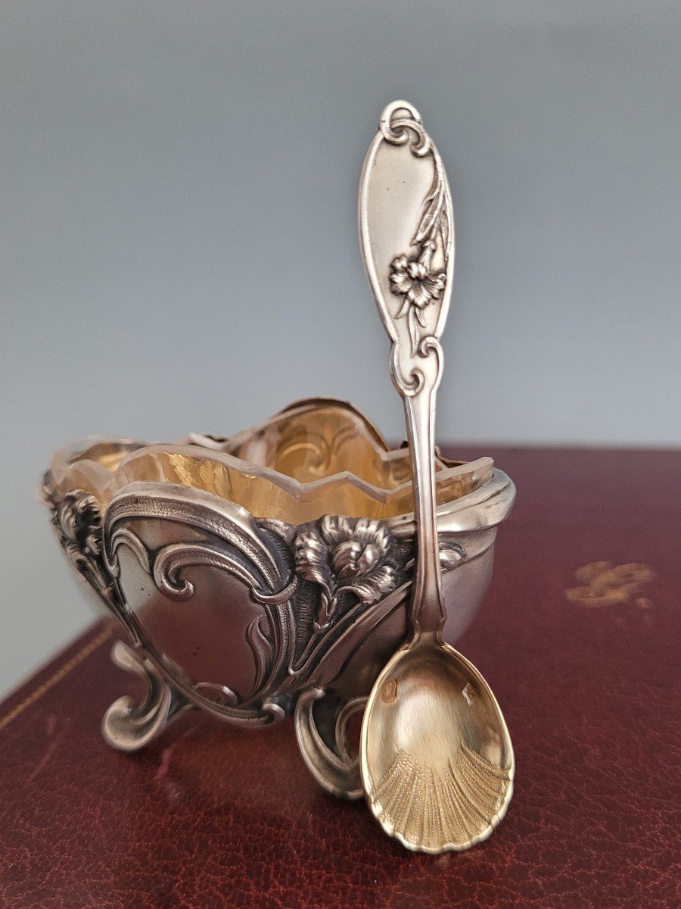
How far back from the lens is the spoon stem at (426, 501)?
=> 10.7 cm
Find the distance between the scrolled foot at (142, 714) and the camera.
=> 12.9 cm
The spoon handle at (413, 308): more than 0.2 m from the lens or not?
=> nope
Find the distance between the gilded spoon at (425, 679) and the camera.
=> 11.6 cm
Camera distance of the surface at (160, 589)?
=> 11.2 cm
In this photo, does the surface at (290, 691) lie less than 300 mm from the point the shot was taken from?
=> yep
